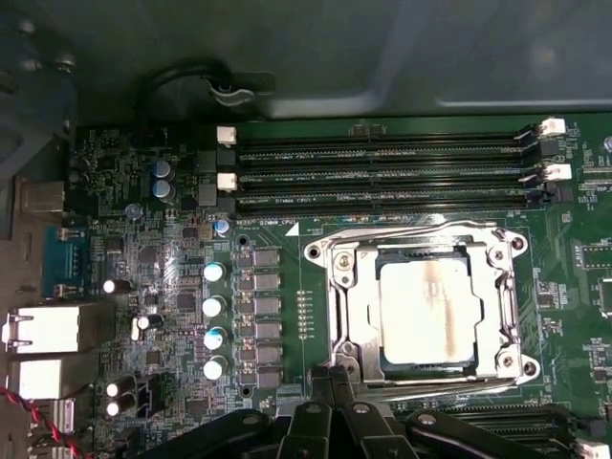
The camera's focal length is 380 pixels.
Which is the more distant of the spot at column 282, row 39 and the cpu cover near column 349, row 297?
The cpu cover near column 349, row 297 is further away.

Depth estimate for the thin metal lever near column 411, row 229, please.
The camera is 17.2 cm from the thin metal lever near column 411, row 229.

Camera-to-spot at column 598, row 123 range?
Around 18.2 cm.

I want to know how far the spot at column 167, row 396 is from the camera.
16.4 cm, roughly.

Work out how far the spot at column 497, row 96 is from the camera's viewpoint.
It's about 16.7 cm away.

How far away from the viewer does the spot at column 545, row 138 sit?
The camera is 16.6 cm from the spot at column 545, row 138.

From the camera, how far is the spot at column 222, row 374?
16.0 cm from the camera.

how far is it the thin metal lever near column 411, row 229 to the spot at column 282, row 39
Roughly 9.6 cm in a straight line.

